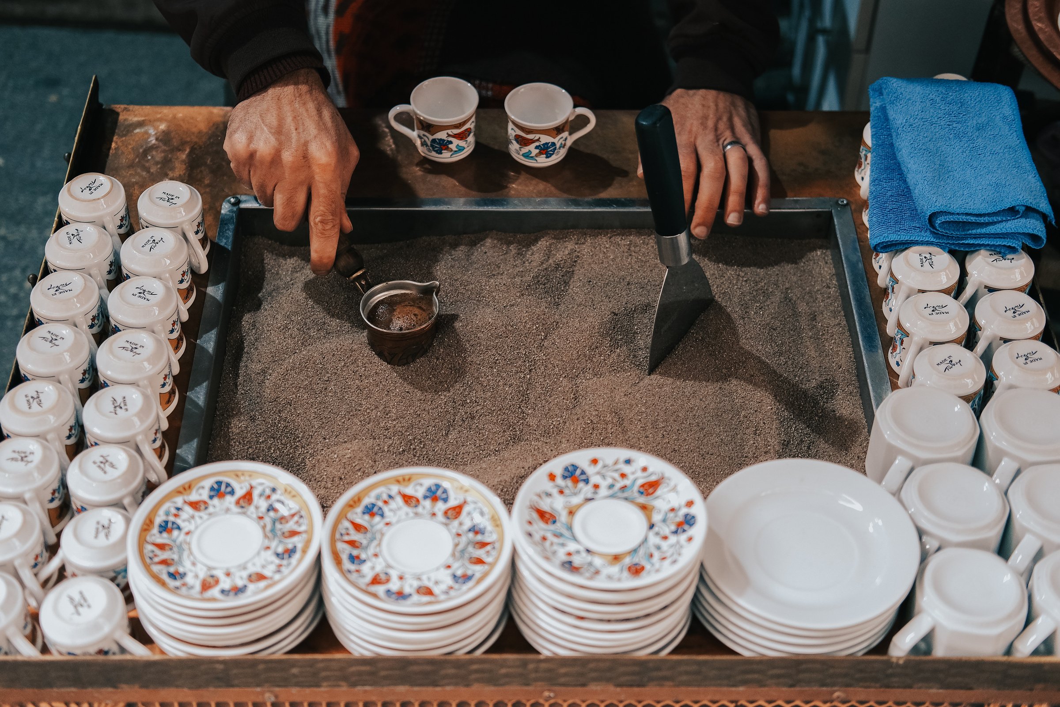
I need to know which of the blue microfiber towel seen at (951, 168) and the white ceramic cup seen at (965, 605) is farther from the camera. Reply in plain English.
Between the blue microfiber towel seen at (951, 168) and the white ceramic cup seen at (965, 605), the object deeper in the scene is the blue microfiber towel.

I need to know which of the knit cuff seen at (279, 73) and the decorated saucer seen at (227, 535) is farther from the camera. Reply in plain English.
Between the knit cuff seen at (279, 73) and the decorated saucer seen at (227, 535), the object deeper in the scene is the knit cuff.

I need to know which of the surface at (37, 413) and the surface at (1051, 19) is farther from the camera. Reply in plain English.
Between the surface at (37, 413) and the surface at (1051, 19), the object deeper in the scene is the surface at (1051, 19).

I need to know which of the metal trowel seen at (670, 235) and the surface at (741, 60) is farther from the camera. Reply in plain English.
Between the metal trowel seen at (670, 235) and the surface at (741, 60), the object deeper in the scene is the surface at (741, 60).

Tell me how far into the scene the surface at (767, 262) sits, measured from the camera. Answer in cm. Reply in plain English.
Along the camera's viewing axis, the surface at (767, 262) is 117.4 centimeters out.

How far is the knit cuff seen at (279, 73) located from the white ceramic cup seen at (965, 605)? Answer in cm. Reply in plain English.
distance from the knit cuff seen at (279, 73) to the white ceramic cup seen at (965, 605) is roughly 64.6 centimeters

